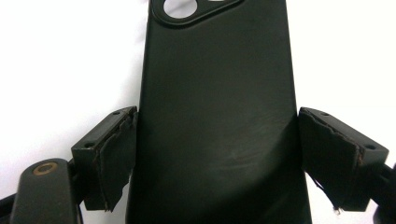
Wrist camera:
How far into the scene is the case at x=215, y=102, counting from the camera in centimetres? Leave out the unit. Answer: 9.9
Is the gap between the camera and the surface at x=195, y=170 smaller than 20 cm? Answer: Yes
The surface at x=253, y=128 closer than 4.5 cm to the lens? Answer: No
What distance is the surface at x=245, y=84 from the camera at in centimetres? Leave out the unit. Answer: 10.1
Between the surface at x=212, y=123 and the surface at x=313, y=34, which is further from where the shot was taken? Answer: surface at x=313, y=34
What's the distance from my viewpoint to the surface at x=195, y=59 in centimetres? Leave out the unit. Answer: 10.8
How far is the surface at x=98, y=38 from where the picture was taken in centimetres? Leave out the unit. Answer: 14.2
